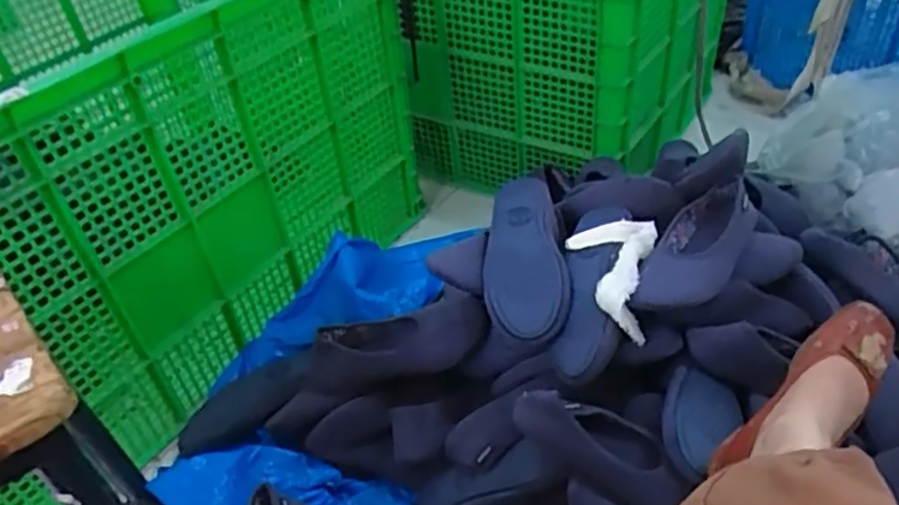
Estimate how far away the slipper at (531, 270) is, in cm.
88.2
